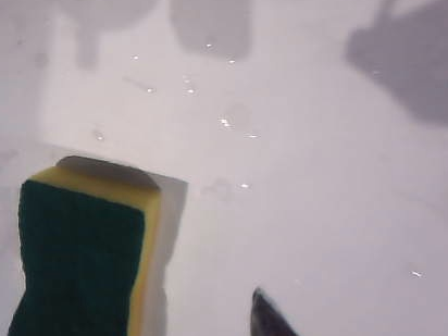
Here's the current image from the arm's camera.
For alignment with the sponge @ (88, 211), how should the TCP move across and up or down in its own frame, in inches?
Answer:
1.0 inches left and 3.5 inches down.
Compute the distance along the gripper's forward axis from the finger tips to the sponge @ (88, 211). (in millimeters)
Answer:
~115 millimeters.
